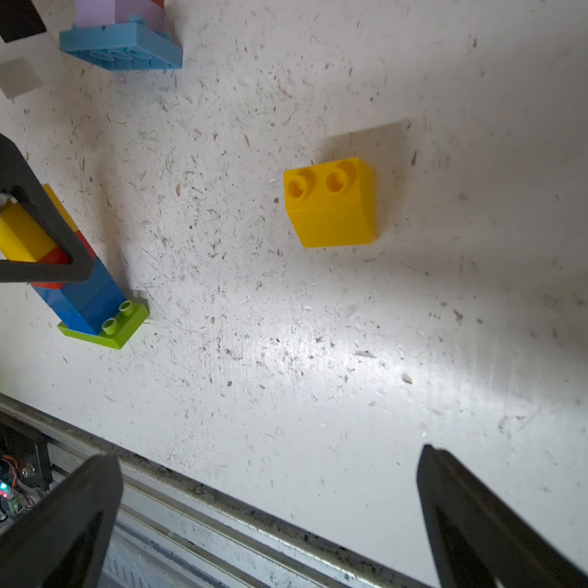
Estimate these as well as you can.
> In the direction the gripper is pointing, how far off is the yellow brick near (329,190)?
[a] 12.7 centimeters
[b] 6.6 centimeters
b
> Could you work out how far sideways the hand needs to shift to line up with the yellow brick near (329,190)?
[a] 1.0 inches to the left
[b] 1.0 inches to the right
b
